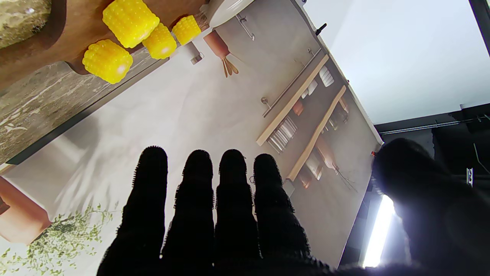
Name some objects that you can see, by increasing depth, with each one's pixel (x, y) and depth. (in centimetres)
1. brown wooden cutting board: [71, 26], 17.7 cm
2. yellow corn piece: [131, 22], 19.6 cm
3. yellow corn piece: [105, 59], 22.9 cm
4. yellow corn piece: [160, 44], 30.4 cm
5. yellow corn piece: [187, 28], 35.9 cm

